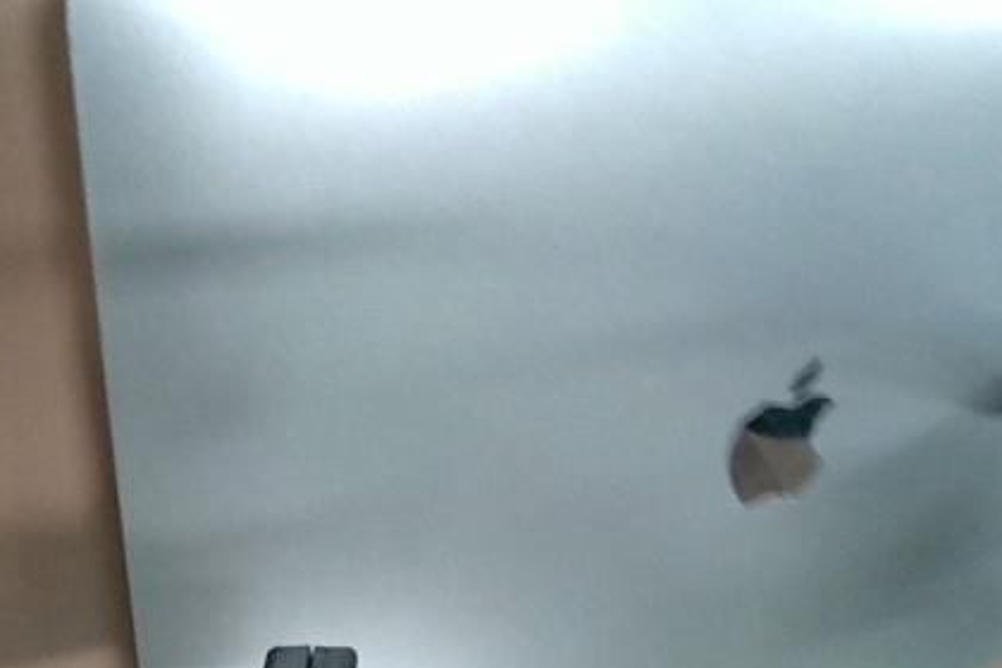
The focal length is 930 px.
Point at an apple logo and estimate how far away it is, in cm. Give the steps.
Pixel: (774, 459)
Endpoints: (733, 488), (832, 405)
Apparent span = sqrt((832 - 733)**2 + (488 - 405)**2) = 129 px
Real span ~ 3.2 cm
Depth = focal length * real span / apparent span = 930 * 3.2 / 129 = 23.1 cm
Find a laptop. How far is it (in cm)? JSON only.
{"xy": [583, 316], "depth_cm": 19.5}
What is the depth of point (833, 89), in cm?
19.5
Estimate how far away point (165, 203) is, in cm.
15.7
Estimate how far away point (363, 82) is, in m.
0.161
